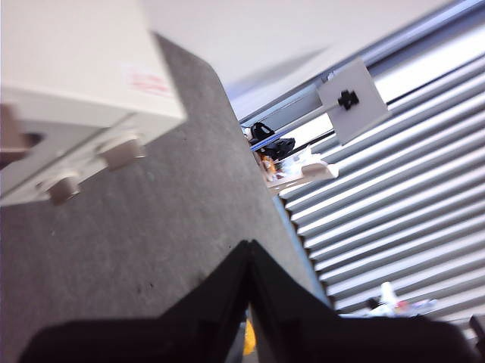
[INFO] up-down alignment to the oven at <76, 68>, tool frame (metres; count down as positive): -0.063
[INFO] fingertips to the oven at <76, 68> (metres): 0.149
